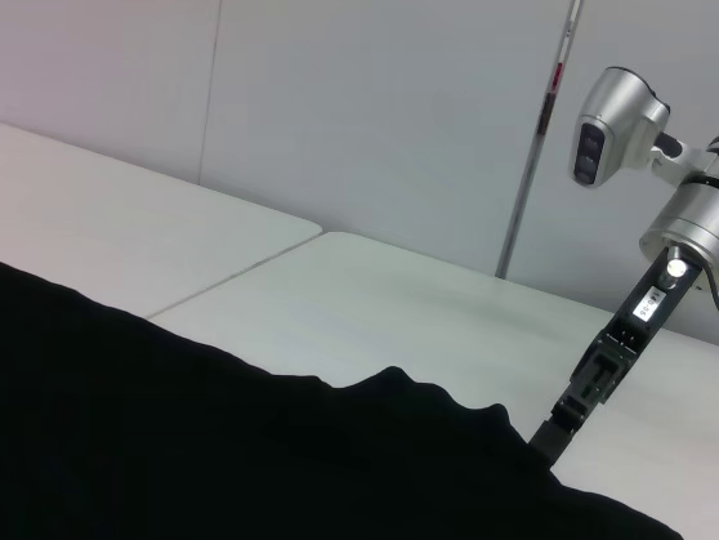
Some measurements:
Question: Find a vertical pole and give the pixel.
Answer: (539, 129)

